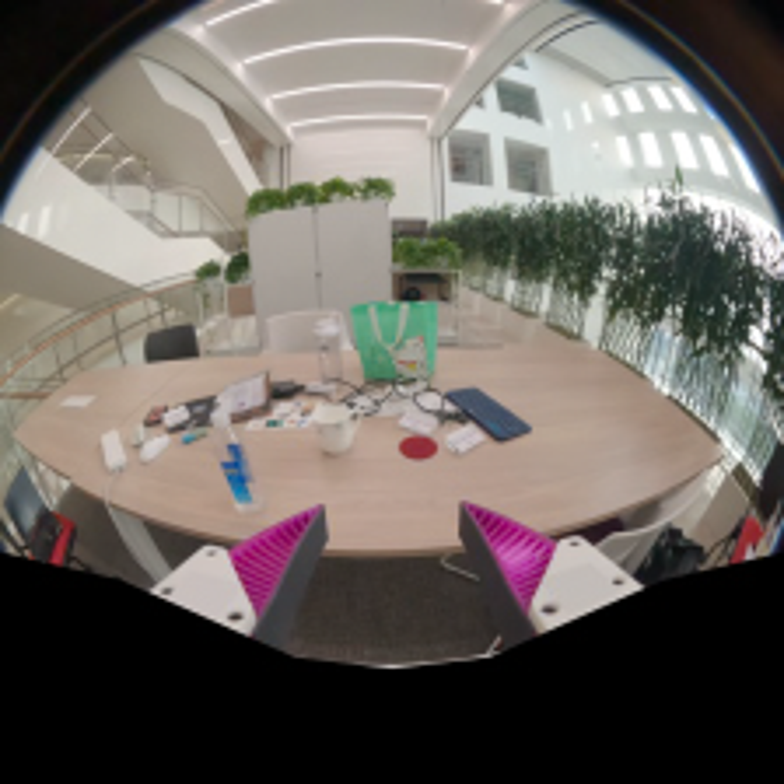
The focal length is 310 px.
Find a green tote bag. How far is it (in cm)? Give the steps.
Position in the image: (383, 341)
Opposite edges: (355, 341), (435, 341)
Size in pixels = 435 - 355 = 80 px
Real size ~ 26.8 cm
Depth = focal length * real size / size in pixels = 310 * 26.8 / 80 = 103.8 cm
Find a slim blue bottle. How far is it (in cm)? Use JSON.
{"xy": [239, 474], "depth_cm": 47.9}
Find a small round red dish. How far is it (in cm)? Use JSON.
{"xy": [418, 446], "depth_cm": 72.0}
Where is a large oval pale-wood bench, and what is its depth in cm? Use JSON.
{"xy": [526, 474], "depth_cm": 61.0}
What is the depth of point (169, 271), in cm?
350.5
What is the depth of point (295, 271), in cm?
299.5
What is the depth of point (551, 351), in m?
1.35
